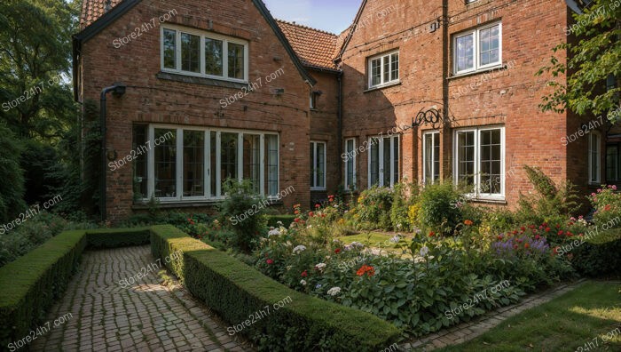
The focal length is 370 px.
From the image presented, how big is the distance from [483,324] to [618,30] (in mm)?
5611

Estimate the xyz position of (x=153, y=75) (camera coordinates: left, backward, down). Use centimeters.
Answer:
(485, -1132, -310)

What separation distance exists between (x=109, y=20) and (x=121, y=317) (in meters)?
9.08

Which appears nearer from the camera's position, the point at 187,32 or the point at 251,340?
the point at 251,340

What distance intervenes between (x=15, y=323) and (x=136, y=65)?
363 inches

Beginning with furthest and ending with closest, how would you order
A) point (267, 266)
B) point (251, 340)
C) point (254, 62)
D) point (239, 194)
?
point (254, 62) > point (239, 194) > point (267, 266) > point (251, 340)

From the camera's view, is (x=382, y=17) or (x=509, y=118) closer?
(x=509, y=118)

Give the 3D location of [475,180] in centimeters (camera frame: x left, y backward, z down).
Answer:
(-538, -1202, 16)

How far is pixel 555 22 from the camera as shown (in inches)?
396

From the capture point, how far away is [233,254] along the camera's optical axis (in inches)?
278

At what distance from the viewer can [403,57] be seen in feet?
46.4

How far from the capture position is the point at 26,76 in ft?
74.0

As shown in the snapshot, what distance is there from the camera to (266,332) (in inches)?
158

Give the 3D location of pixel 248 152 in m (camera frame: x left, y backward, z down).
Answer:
(2.22, -13.27, -0.85)

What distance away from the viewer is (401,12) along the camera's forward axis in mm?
14203

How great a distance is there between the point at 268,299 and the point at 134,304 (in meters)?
2.94

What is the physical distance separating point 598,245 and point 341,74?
1238 centimetres

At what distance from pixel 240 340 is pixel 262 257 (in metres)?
2.18

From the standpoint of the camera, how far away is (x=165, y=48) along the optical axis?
1171 cm

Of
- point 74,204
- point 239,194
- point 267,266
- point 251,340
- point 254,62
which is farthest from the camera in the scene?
point 254,62

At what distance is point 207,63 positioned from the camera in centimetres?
1249

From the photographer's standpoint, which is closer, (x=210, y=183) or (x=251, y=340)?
(x=251, y=340)

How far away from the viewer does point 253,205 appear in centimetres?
827
